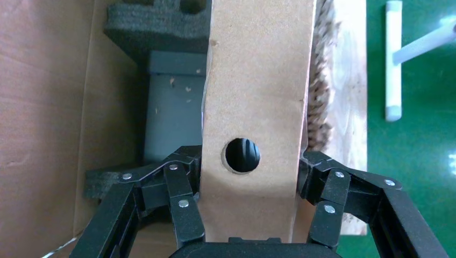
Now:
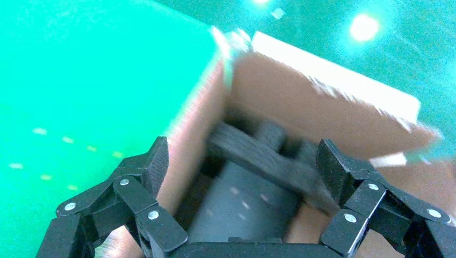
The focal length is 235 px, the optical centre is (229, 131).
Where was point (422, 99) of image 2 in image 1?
out of view
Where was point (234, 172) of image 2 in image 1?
[160, 65]
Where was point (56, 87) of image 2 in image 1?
out of view
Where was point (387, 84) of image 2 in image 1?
out of view
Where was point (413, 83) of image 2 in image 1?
out of view
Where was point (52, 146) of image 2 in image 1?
out of view
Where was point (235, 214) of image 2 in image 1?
[180, 107]
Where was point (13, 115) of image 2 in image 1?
out of view
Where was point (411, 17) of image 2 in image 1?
out of view
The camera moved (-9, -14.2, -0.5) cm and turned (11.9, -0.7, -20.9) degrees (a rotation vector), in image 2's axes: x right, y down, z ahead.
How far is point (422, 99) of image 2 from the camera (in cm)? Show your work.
Same point in image 1: out of view, so can't triangulate
Depth by eye ≈ 47.0 cm
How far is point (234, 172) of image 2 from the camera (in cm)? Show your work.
Same point in image 1: (160, 65)
Lens distortion: small
Corrected for the turn = (160, 65) rotated by (-11.9, 0.7, 20.9) degrees = (184, 96)
Shift in y = 96 - 172 = -76 px
Pixels from centre = 96 - 131 = -35 px
Depth = (focal length · move down - pixels from centre · move ahead) / shift = (235 · (-14.2) - (-35) · (-0.5)) / (-76) = (-3337 - 17.5) / (-76) = -3354.5 / (-76) = 44.1 cm
